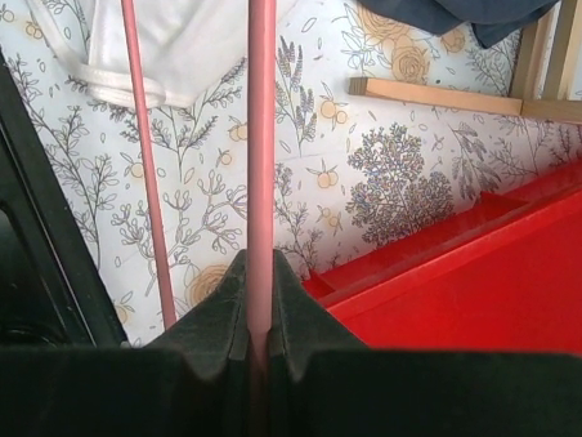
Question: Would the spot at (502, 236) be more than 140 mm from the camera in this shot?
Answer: Yes

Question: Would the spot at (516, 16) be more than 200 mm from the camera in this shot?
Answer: Yes

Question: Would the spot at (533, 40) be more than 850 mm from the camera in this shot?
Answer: No

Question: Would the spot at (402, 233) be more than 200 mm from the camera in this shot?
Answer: Yes

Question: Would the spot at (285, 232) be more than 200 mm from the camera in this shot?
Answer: Yes

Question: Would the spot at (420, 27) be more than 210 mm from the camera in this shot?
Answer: Yes

